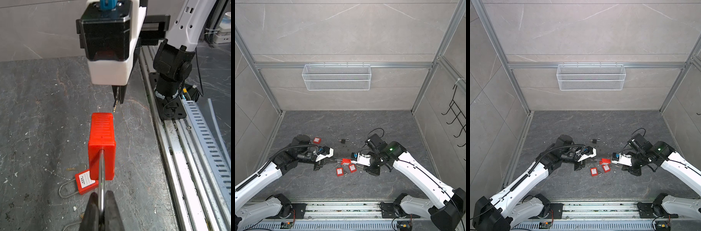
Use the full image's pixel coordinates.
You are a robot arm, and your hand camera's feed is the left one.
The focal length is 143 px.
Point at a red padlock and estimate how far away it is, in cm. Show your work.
Pixel: (102, 141)
Edge pixels: (88, 146), (116, 146)
Size in pixels = 116 - 88 = 28 px
Actual size: about 2.0 cm
Depth = focal length * actual size / size in pixels = 143 * 2.0 / 28 = 10.2 cm
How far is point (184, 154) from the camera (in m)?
0.346
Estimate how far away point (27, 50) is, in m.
0.697
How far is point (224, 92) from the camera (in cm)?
44.1
